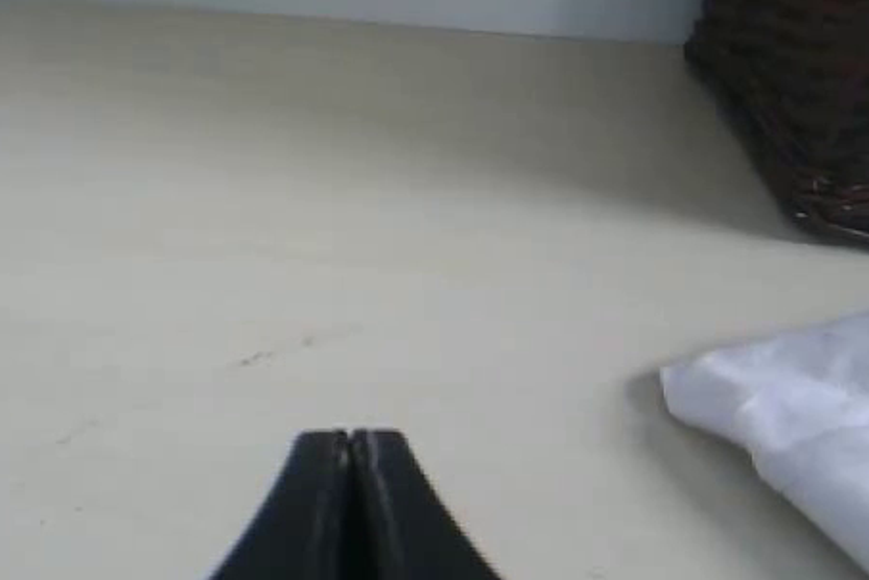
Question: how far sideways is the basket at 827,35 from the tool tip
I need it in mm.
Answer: right 226

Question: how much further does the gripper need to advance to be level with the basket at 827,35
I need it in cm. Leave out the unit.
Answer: 35.5

